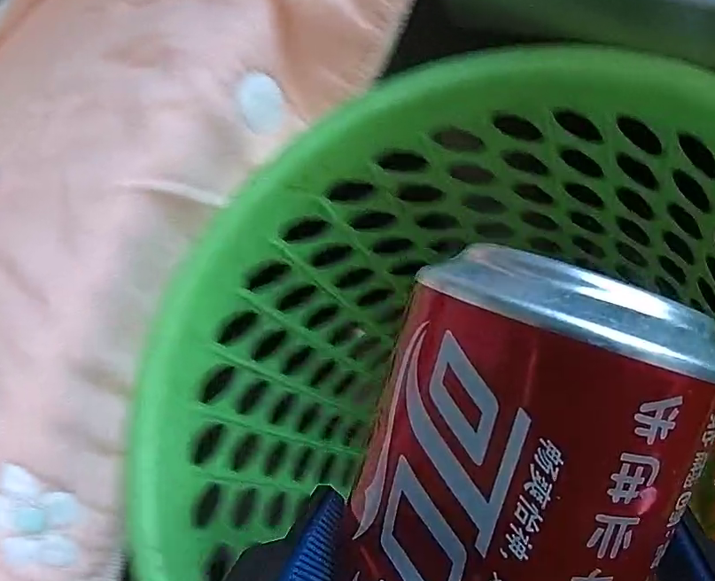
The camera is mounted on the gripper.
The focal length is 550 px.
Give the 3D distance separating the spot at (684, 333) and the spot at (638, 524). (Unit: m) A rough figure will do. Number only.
0.03
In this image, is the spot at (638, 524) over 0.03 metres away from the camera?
yes
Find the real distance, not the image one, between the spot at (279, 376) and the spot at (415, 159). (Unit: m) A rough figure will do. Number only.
0.11
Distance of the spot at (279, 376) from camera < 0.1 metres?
no
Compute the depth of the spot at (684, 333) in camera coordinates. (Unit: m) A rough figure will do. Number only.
0.07
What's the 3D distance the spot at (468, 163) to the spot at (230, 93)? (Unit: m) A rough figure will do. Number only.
0.10
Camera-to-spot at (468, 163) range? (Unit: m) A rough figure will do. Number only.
0.22
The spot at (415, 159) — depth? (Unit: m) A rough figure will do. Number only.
0.22
